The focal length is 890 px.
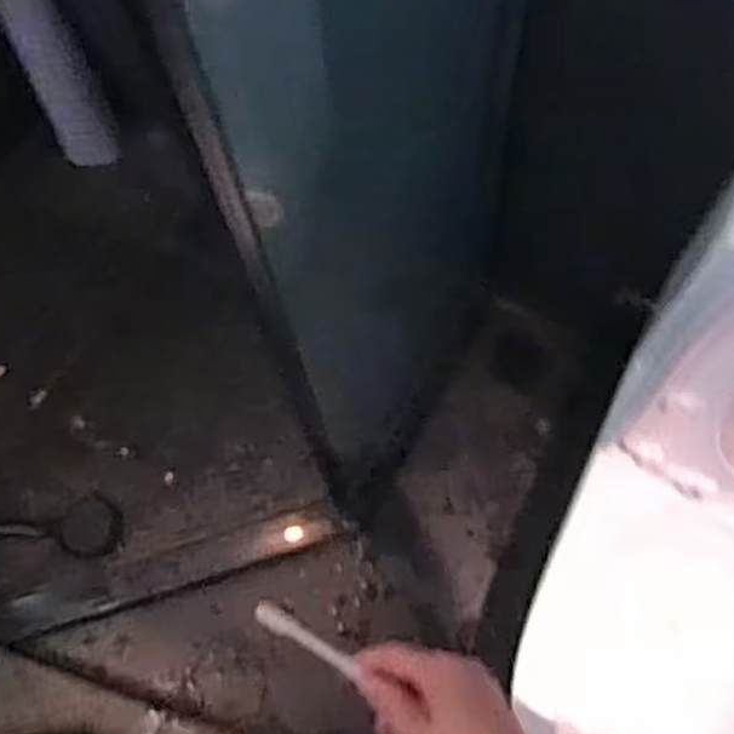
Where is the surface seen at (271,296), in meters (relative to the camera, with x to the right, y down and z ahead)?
(-0.168, -0.133, 1.613)

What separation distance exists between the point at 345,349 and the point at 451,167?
37.8 centimetres

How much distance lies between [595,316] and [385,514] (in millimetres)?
510

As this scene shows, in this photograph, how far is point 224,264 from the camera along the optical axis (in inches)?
63.87

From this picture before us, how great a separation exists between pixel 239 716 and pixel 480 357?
70.0 cm

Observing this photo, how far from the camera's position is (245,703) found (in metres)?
1.510

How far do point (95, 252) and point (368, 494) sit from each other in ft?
2.202

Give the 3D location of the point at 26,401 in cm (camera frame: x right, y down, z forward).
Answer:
(-61.2, 5.4, 166.6)

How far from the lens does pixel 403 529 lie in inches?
63.85

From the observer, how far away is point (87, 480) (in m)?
1.658

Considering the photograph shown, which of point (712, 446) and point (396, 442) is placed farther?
point (396, 442)

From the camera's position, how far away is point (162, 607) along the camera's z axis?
1590mm

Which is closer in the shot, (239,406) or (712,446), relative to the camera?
(712,446)

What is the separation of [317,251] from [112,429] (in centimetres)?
49.9

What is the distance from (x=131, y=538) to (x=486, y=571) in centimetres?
61.7

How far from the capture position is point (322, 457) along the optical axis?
1637mm

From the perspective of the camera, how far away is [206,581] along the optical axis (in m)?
1.606

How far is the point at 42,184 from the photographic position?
5.390ft

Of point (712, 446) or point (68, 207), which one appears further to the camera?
point (68, 207)

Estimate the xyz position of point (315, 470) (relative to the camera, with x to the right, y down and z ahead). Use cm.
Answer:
(-8.8, 17.8, 163.9)

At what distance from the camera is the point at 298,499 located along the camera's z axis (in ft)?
5.325
